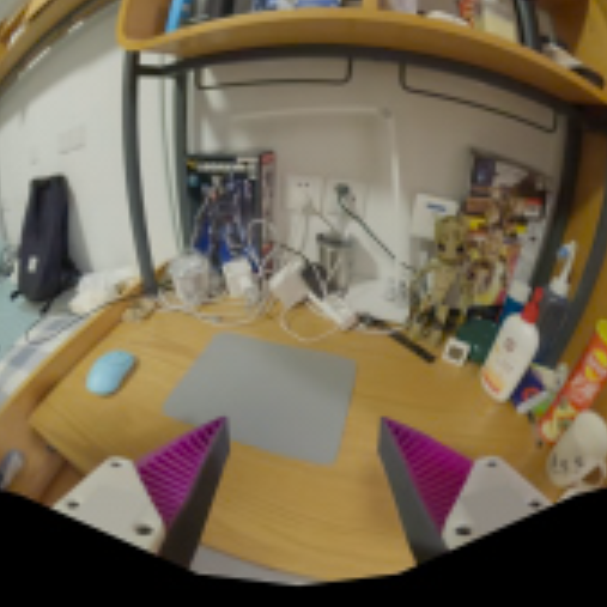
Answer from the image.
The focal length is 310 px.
I'm trying to figure out how much farther back pixel [246, 256] is than pixel [511, 432]. Any idea?
0.328 metres
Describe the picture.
An open gripper with magenta pads faces a wooden desk with a blue mouse, a grey mat, tangled white cables, a figurine and some bottles.
How do pixel [429, 321] and the wooden table near [113, 404] compare, which is closer to the camera?
the wooden table near [113, 404]
Tell me how far into the scene pixel [443, 152] sits, measured from the camera.
0.544 metres
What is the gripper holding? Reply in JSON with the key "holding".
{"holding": null}
Pixel [407, 220] and the grey mouse mat near [267, 400]: which of them is farther from the lens?
pixel [407, 220]
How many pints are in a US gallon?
8 pints
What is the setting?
A cluttered wooden desk
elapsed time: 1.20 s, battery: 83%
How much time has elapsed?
The elapsed time is 1.20 s.
